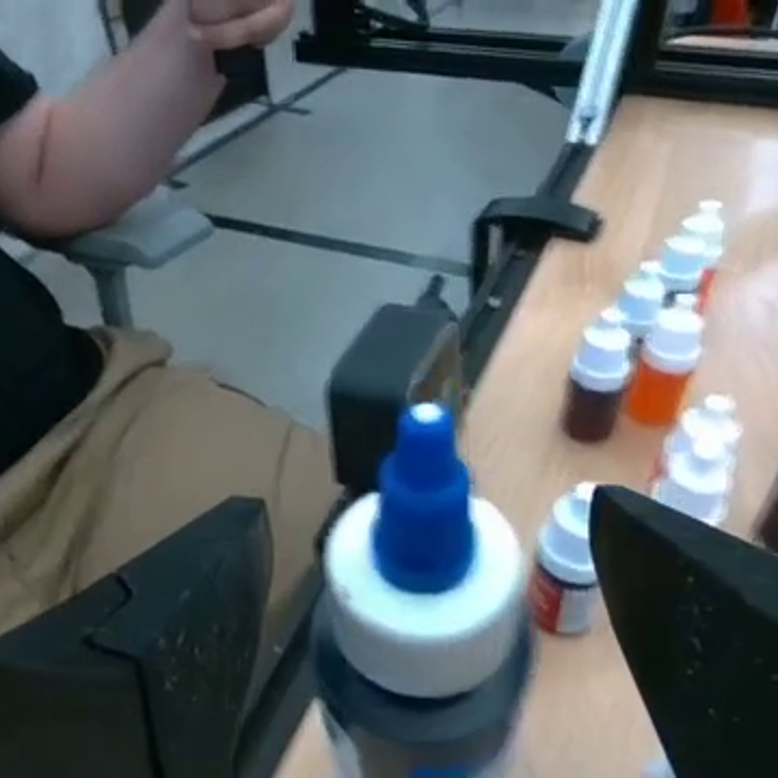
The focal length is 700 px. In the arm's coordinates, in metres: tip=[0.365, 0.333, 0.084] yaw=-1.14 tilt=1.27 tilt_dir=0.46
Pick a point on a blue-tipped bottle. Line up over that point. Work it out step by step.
Blue-tipped bottle: pixel (422, 580)
Going straight down, the gripper lands at: (441, 773)
Gap right in the image ≈ -0.002 m
Gap up in the image ≈ -0.019 m (measured parallel to the ground, though from here the point appears above the landing spot)
Image right, in the arm's axes = (cos(yaw), sin(yaw)) = (cos(-1.14), sin(-1.14)) = (0.418, -0.909)
Image up, in the arm's axes = (-sin(yaw), cos(yaw)) = (0.909, 0.418)
Move = gap right * image right + gap up * image up = -0.002 * (0.418, -0.909) + (-0.019) * (0.909, 0.418) = (-0.018, -0.006) m
Goal = tip + move = (0.365, 0.333) + (-0.018, -0.006) = (0.347, 0.327) m
Distance to move = sqrt((-0.018)^2 + (-0.006)^2) = 0.019 m
Lined up before moving (within 0.02 m)? 0.019 < 0.02, so yes
